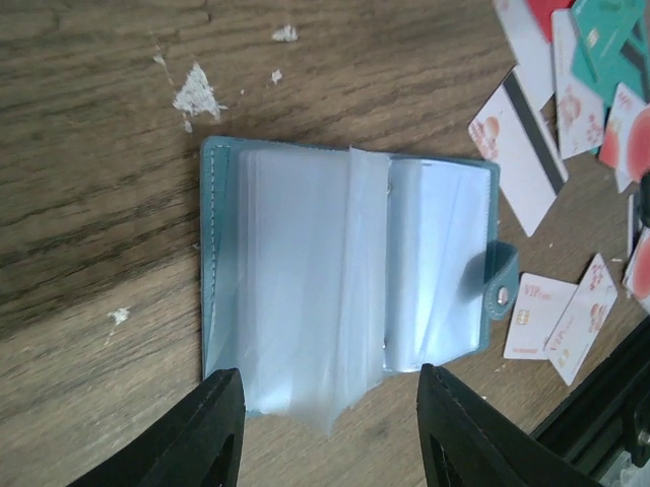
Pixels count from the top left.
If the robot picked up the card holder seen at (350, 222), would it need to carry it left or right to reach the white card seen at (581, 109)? right
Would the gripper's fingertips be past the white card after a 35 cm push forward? yes
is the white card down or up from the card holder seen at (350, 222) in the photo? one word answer up
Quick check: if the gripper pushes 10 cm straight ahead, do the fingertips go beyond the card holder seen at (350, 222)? yes
